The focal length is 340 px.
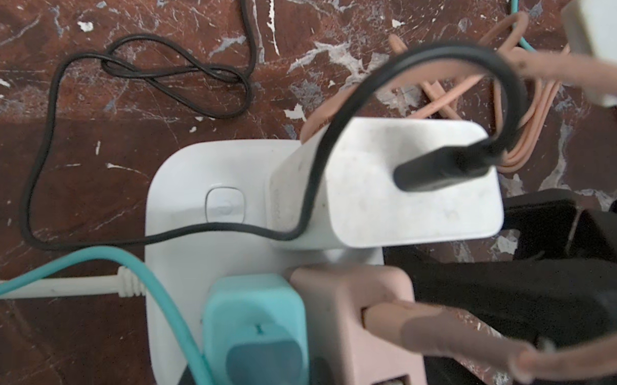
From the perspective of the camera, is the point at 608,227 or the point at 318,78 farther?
the point at 318,78

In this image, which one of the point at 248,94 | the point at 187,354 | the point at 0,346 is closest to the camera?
the point at 187,354

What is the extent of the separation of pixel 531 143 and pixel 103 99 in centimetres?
24.7

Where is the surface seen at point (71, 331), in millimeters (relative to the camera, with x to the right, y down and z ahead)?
(-96, 53, 130)

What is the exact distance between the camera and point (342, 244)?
9.2 centimetres

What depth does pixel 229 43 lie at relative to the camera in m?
0.173

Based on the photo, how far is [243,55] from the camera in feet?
0.575

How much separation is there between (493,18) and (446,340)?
24.2 cm

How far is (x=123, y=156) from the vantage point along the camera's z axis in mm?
146

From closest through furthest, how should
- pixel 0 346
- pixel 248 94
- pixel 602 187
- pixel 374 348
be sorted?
pixel 374 348, pixel 0 346, pixel 248 94, pixel 602 187

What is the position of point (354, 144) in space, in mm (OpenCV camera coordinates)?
(11, -12, 94)

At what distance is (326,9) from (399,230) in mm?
149

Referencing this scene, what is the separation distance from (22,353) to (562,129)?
0.330 meters

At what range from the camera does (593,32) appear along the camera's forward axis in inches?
4.04

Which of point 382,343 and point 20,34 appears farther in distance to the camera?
point 20,34

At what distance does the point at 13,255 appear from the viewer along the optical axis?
4.92 inches

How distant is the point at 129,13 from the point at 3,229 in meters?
0.106

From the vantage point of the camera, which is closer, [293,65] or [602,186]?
[293,65]

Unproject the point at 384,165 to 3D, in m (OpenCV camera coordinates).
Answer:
(0.020, -0.007, 0.097)

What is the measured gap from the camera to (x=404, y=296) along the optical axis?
0.333ft

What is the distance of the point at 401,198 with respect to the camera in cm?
9.8

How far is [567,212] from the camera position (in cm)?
15.3

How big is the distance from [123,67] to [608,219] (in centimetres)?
19.9
